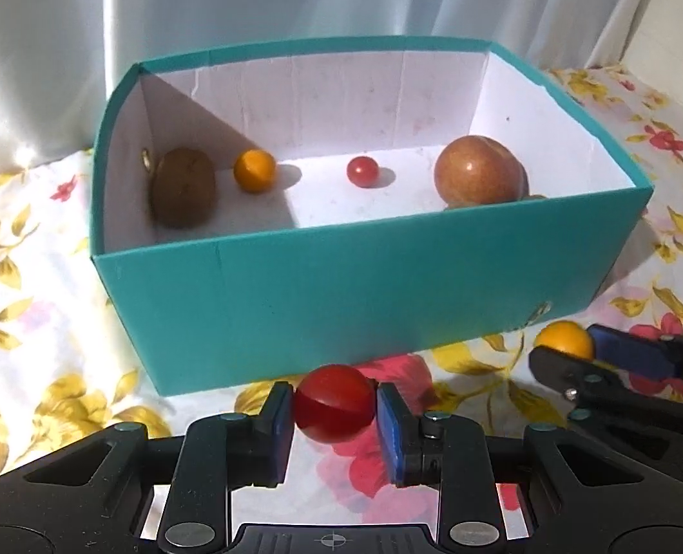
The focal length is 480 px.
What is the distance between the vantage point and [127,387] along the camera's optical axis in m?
0.247

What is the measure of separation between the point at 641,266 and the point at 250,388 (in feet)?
1.019

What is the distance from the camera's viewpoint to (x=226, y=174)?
1.248ft

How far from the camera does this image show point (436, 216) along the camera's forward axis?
193 millimetres

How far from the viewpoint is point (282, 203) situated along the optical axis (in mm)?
359

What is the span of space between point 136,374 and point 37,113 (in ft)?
0.889

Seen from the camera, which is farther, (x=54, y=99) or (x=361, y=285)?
(x=54, y=99)

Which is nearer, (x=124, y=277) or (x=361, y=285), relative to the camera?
(x=124, y=277)

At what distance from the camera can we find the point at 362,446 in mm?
235

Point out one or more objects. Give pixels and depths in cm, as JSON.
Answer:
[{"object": "small orange fruit", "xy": [254, 170], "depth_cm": 34.7}, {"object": "brown kiwi", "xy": [183, 187], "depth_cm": 31.6}, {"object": "large reddish-brown fruit", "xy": [479, 171], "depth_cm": 32.3}, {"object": "teal box", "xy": [363, 298], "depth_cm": 22.2}, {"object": "small red tomato", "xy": [363, 171], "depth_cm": 36.2}, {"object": "red cherry tomato", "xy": [334, 412], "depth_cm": 13.0}]

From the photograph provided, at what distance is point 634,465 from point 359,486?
169 mm

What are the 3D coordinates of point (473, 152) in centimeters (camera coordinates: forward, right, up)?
(32.7, 9.4, 8.9)

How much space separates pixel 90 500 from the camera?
2.48 inches

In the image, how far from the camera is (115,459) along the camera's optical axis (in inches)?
3.09

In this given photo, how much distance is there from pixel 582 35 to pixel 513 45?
0.476 ft

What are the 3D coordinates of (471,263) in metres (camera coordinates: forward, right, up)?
(0.223, 0.062, 0.006)

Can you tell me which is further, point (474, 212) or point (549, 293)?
point (549, 293)

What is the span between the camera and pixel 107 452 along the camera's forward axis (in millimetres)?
83
